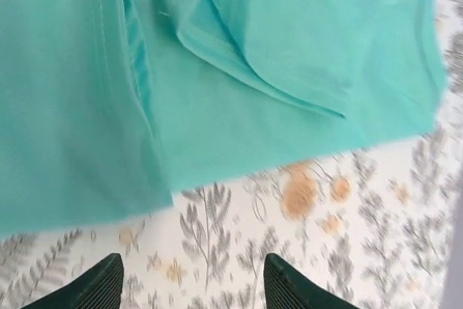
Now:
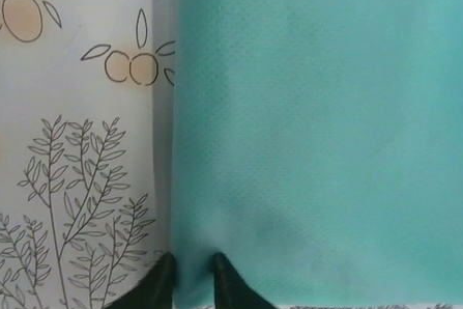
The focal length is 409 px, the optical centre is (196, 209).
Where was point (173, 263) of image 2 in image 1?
on the gripper
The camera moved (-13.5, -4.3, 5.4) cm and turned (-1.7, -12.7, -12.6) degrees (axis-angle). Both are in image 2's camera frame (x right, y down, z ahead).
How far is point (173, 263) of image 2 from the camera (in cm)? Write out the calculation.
Match in image 1: it moves with the camera, so can't triangulate
Estimated depth: about 13.6 cm
